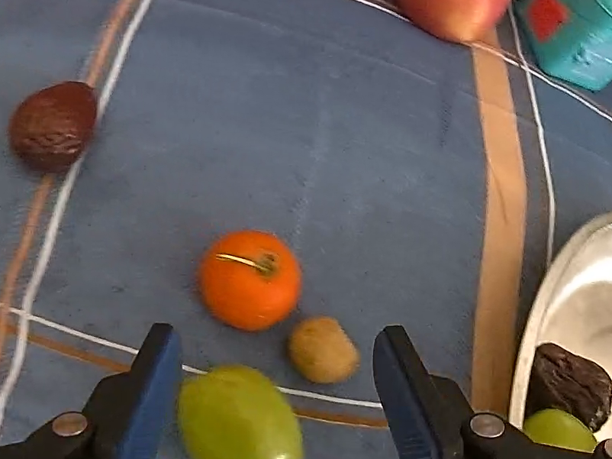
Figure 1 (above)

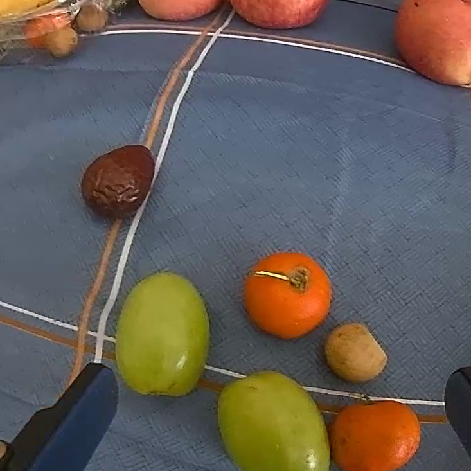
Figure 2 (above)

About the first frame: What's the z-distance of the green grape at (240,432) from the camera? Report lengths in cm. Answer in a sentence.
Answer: I'd estimate 13.2cm.
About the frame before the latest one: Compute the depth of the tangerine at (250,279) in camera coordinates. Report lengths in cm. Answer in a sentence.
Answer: That's 15.4cm.
